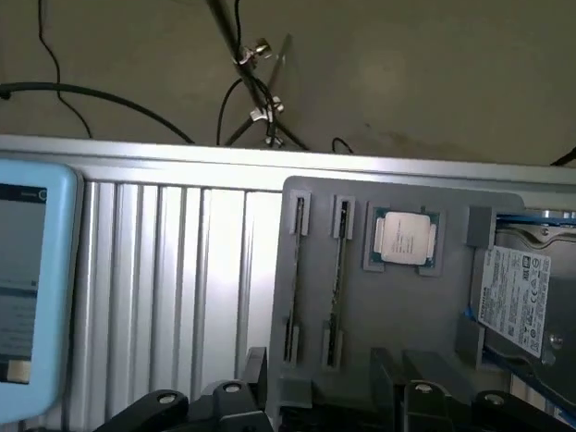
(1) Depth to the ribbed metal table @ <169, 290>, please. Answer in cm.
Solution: 33.0 centimeters
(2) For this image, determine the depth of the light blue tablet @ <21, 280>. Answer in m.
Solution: 0.301 meters
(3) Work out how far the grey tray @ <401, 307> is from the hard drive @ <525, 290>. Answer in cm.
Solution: 10.3 centimeters
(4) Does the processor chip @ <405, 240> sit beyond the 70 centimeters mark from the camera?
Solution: no
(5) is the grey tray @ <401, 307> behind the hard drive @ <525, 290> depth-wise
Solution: yes
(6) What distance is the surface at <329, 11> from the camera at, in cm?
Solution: 118.4 centimeters
